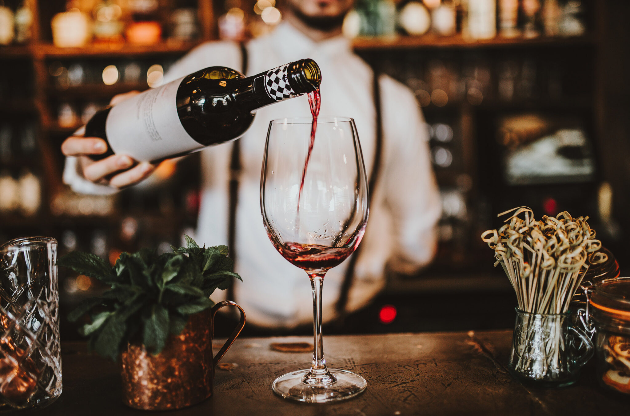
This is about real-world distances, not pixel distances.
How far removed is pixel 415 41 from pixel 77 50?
158 centimetres

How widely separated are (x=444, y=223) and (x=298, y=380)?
1.99 m

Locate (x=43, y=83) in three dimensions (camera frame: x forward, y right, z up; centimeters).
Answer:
(251, -129, 59)

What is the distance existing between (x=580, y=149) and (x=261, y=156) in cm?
172

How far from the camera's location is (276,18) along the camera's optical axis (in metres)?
2.53

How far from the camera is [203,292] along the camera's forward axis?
597mm

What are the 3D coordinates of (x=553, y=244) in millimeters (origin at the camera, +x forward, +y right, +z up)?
(603, 272, -42)

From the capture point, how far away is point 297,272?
1.48 metres

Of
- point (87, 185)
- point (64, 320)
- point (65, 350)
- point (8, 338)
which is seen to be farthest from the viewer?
point (64, 320)

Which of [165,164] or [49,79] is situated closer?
[165,164]

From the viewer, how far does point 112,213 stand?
2.51m

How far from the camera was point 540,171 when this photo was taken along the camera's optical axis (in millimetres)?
2529

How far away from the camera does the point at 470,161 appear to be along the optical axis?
2475mm

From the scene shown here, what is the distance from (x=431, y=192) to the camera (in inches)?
67.6

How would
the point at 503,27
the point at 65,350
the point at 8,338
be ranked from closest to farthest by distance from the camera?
the point at 8,338 < the point at 65,350 < the point at 503,27

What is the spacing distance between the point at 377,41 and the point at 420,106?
36 centimetres

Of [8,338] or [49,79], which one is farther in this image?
[49,79]

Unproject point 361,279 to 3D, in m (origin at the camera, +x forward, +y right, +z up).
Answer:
(1.60, 0.14, -0.22)

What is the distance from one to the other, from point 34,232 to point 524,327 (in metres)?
2.56

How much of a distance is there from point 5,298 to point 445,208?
2189 mm

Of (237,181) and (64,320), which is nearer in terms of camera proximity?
(237,181)

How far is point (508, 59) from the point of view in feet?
8.61

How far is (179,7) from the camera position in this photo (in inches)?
104
